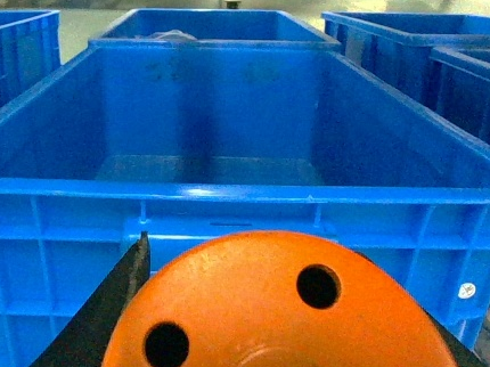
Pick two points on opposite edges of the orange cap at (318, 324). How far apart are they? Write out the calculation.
Real size ≈ 4.8 cm
Endpoints: (116, 324), (434, 324)
Size in the image = 434 - 116 = 318 px
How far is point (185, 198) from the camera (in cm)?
21.0
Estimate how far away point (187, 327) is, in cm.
6.4
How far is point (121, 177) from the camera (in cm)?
60.0
